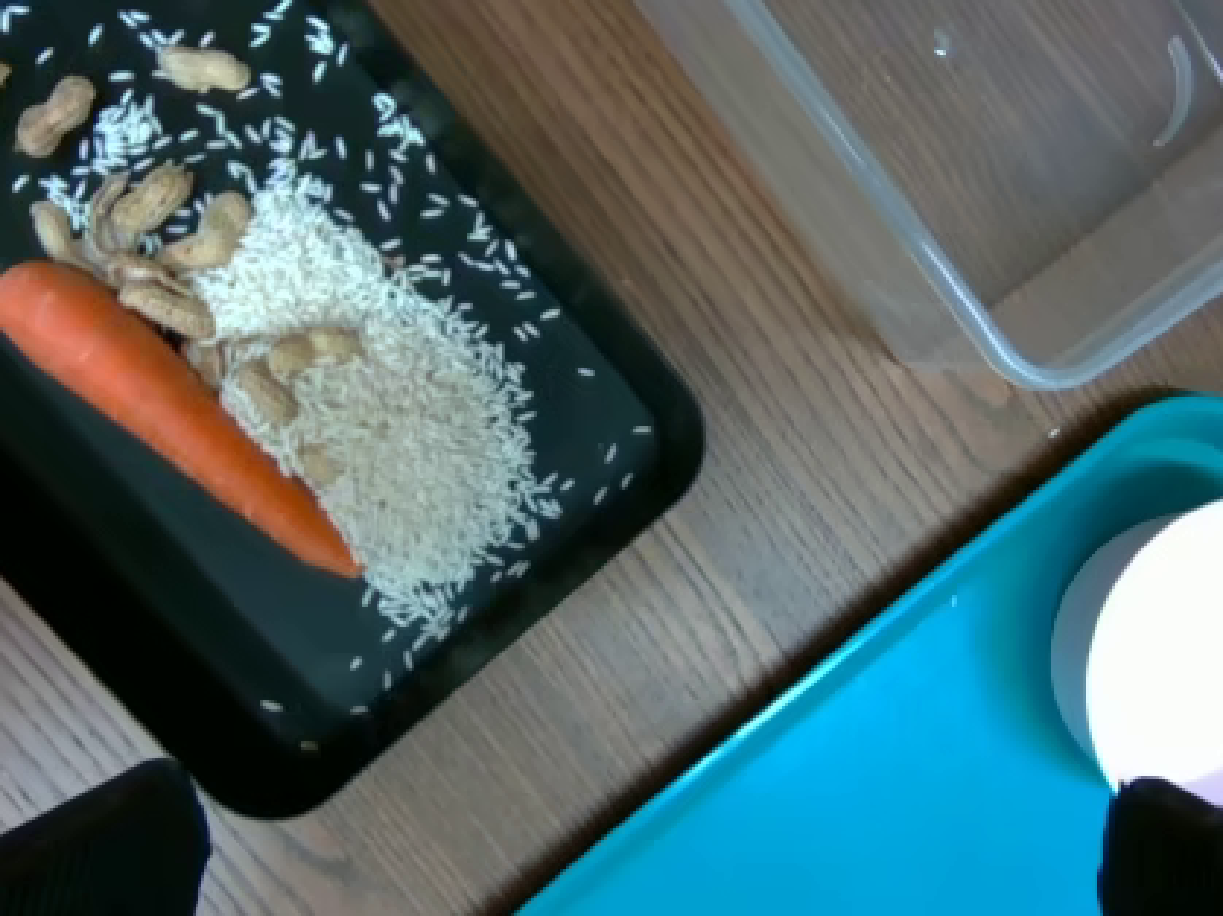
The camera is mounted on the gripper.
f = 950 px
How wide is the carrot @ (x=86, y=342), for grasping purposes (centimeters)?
2.5 cm
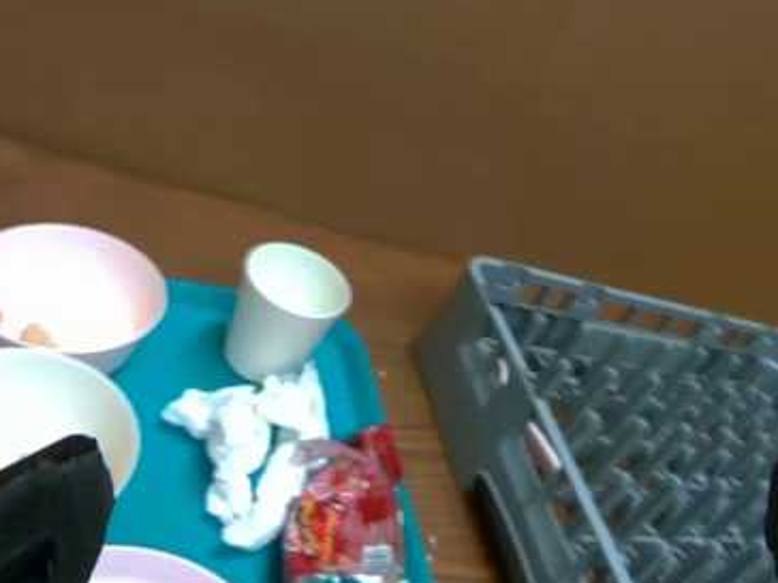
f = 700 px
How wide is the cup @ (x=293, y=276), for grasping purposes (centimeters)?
6.4 cm
